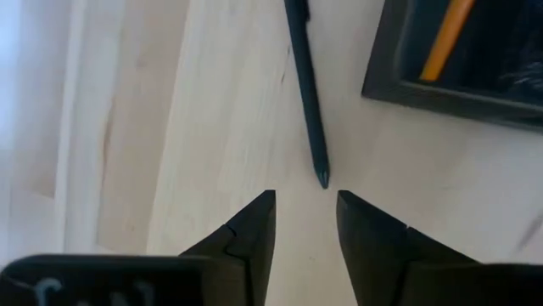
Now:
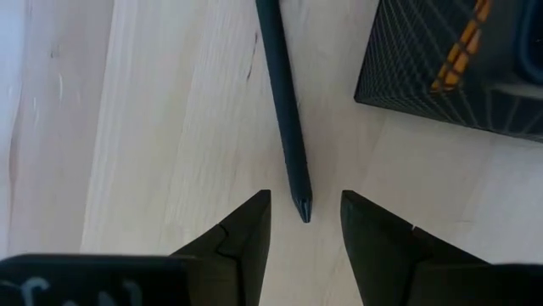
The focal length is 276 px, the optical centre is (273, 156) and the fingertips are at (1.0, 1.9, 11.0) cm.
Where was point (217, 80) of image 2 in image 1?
[258, 83]
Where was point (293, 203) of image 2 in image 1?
[315, 174]
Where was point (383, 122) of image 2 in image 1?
[384, 112]
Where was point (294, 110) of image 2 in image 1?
[316, 104]
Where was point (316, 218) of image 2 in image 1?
[333, 186]
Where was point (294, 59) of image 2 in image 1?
[316, 65]
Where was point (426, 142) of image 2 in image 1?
[418, 126]
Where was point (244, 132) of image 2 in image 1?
[278, 122]
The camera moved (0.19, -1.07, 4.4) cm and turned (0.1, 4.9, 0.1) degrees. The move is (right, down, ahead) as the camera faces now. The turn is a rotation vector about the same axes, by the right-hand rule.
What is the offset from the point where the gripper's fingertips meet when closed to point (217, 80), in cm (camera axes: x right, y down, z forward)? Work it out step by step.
Same point in image 1: (258, 83)
Lens distortion: small
With the camera's turn undone = (258, 83) rotated by (-0.1, -4.9, -0.1) degrees = (234, 83)
Disparity in x = 234 − 217 = 17 px
Pixels from centre = 234 − 273 = -39 px
Depth = (focal length × move right − pixels from centre × move ahead) / disparity = (276 × 0.19 − (-39) × 4.4) / 17 = (52.44 − (-171.6)) / 17 = 224.04 / 17 = 13.2 cm
Right of the camera = (x − centre x) × depth / focal length = (217 − 273) × 13.2 / 276 = -2.7 cm
Down from the camera = (y − centre y) × depth / focal length = (80 − 156) × 13.2 / 276 = -3.6 cm
Offset = (right, down, depth) − fingertips = (-2.7, -3.6, 13.2) − (1.0, 1.9, 11.0) = (-3.7, -5.5, 2.2) cm
Between the fingers? no
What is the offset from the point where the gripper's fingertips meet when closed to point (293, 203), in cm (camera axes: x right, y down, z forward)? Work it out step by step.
Same point in image 1: (315, 174)
Lens distortion: small
With the camera's turn undone = (315, 174) rotated by (-0.1, -4.9, -0.1) degrees = (291, 174)
Disparity in y = 174 − 203 = -29 px
Pixels from centre = 174 − 156 = 18 px
Depth = (focal length × move down − pixels from centre × move ahead) / disparity = (276 × (-1.07) − 18 × 4.4) / (-29) = (-295.32 − 79.2) / (-29) = -374.52 / (-29) = 12.9 cm
Right of the camera = (x − centre x) × depth / focal length = (293 − 273) × 12.9 / 276 = 0.9 cm
Down from the camera = (y − centre y) × depth / focal length = (203 − 156) × 12.9 / 276 = 2.2 cm
Offset = (right, down, depth) − fingertips = (0.9, 2.2, 12.9) − (1.0, 1.9, 11.0) = (-0.1, 0.3, 1.9) cm
Between the fingers? no
